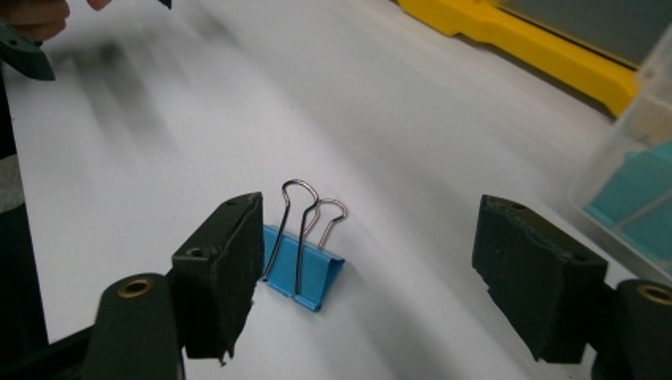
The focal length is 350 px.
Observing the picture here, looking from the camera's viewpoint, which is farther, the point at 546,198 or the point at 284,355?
the point at 546,198

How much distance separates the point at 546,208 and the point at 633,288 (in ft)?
0.368

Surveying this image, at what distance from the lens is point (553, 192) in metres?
0.168

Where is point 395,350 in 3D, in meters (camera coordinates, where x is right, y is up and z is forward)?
(0.025, -0.066, 0.141)

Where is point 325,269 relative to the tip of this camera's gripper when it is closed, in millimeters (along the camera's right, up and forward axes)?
(-13, -25, 33)

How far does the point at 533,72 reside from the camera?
0.214 m

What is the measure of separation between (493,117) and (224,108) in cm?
17.4

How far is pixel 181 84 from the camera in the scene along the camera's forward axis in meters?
0.261

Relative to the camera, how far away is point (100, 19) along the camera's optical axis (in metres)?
0.334

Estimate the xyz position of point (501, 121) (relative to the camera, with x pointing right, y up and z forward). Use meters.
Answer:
(0.096, 0.040, 0.197)

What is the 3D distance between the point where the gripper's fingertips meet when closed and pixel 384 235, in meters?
0.061

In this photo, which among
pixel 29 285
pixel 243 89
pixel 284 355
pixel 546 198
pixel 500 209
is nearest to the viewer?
pixel 500 209

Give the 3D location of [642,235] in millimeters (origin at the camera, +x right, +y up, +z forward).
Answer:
(110, -16, 122)

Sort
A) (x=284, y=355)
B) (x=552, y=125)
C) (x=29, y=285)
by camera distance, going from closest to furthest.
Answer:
(x=284, y=355) < (x=552, y=125) < (x=29, y=285)

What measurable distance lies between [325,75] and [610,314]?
0.705 ft

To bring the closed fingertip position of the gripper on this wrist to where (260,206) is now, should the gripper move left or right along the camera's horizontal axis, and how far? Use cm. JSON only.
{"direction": "left", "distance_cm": 2.9}

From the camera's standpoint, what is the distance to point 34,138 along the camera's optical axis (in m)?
0.250

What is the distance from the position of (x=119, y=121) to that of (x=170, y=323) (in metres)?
0.243

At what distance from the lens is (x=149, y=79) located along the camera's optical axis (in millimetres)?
270

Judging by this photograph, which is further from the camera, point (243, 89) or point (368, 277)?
point (243, 89)

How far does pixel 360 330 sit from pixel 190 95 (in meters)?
0.204

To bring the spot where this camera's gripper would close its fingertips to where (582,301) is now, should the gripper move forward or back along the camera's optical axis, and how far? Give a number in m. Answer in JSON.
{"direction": "back", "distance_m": 0.044}

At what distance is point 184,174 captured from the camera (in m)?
0.211

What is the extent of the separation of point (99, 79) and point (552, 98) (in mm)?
332

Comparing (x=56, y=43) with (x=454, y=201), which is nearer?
(x=454, y=201)

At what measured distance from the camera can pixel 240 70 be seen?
25.9 centimetres

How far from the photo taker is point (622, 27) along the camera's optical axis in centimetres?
16.5
